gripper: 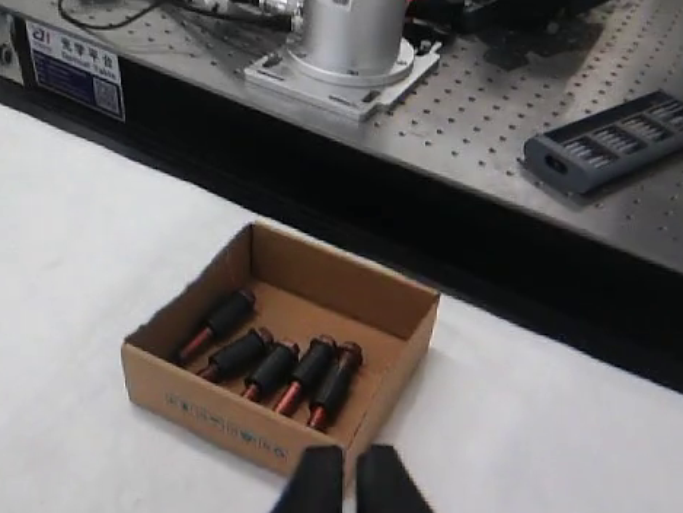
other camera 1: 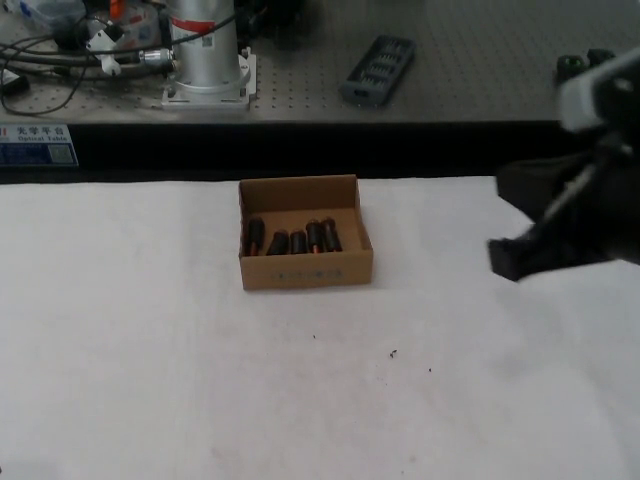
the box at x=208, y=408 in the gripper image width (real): 15.7 centimeters
